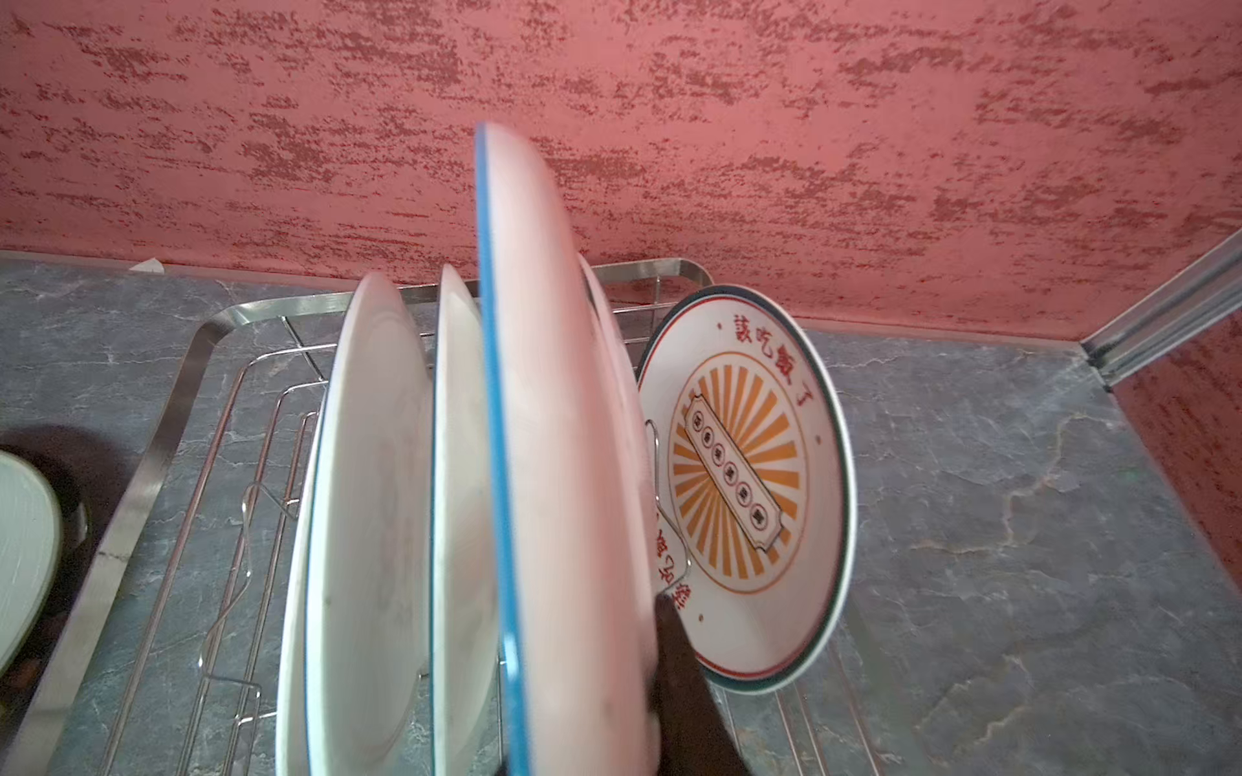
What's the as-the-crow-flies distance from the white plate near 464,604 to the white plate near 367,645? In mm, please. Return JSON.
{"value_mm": 33}

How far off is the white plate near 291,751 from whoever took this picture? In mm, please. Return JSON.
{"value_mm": 118}

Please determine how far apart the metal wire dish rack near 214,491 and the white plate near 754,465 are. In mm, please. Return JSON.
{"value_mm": 368}

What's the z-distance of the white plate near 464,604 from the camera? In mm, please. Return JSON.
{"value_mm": 110}

